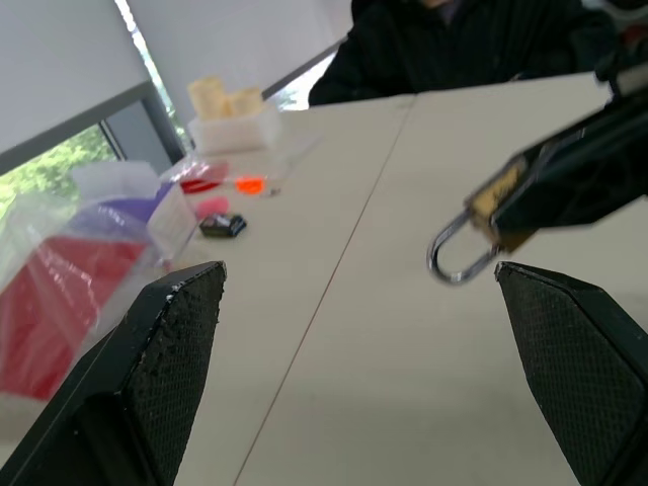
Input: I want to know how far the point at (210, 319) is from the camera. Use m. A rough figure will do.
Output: 0.09 m
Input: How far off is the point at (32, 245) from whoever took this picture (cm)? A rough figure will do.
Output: 33 cm
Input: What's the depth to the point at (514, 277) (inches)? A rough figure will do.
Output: 4 in
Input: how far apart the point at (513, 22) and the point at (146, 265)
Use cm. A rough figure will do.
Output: 92 cm
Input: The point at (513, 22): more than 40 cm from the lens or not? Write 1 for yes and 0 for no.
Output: 1
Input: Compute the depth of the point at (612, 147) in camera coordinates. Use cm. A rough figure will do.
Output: 11 cm
